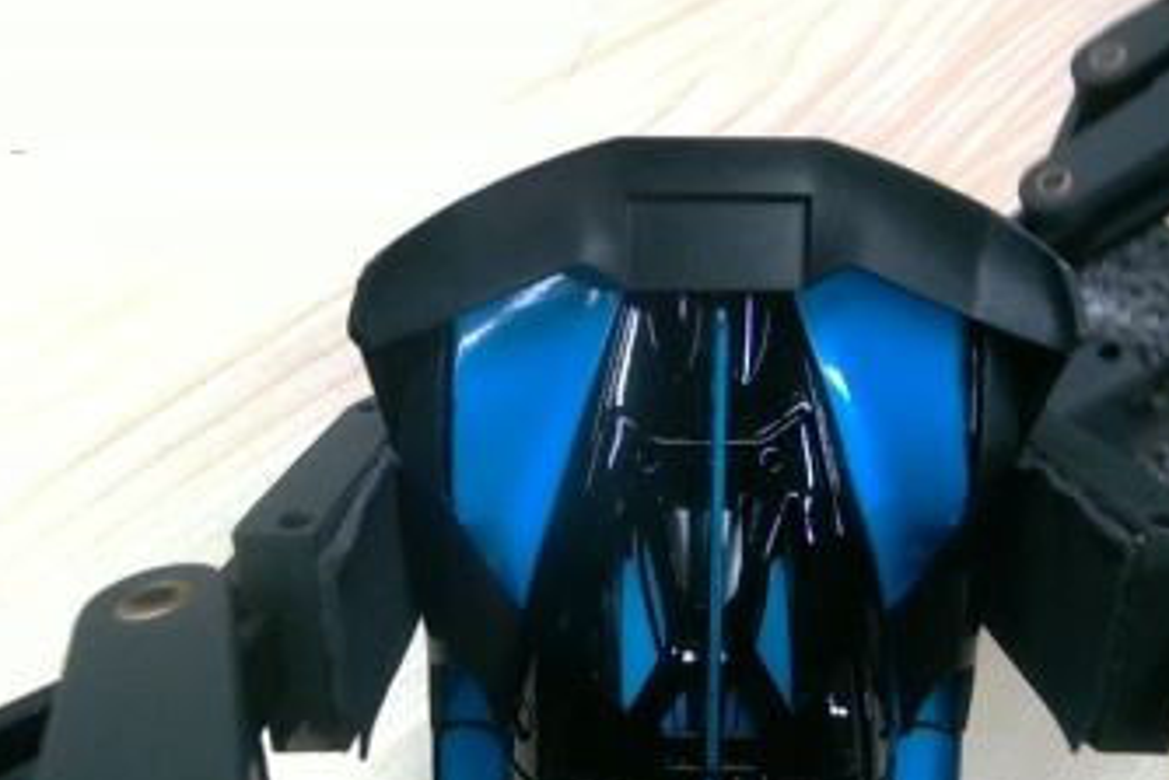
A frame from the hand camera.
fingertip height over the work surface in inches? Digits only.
3.5
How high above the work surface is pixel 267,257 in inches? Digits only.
0.0
